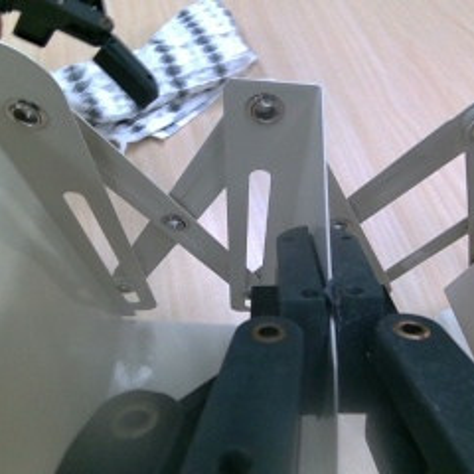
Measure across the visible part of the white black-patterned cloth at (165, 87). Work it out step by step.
Physical size: about 6.9 cm
Edge pixels: (144, 45), (183, 123)
Apparent size = sqrt((183 - 144)^2 + (123 - 45)^2) = 87 px
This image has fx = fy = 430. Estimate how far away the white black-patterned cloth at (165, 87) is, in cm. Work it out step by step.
Distance = focal length * physical size / apparent size = 430 * 6.9 / 87 = 34.1 cm
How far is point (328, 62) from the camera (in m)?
0.39
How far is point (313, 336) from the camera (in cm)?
7.9
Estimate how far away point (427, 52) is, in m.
0.41
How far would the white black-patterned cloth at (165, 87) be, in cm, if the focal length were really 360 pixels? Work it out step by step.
Distance = focal length * physical size / apparent size = 360 * 6.9 / 87 = 28.6 cm
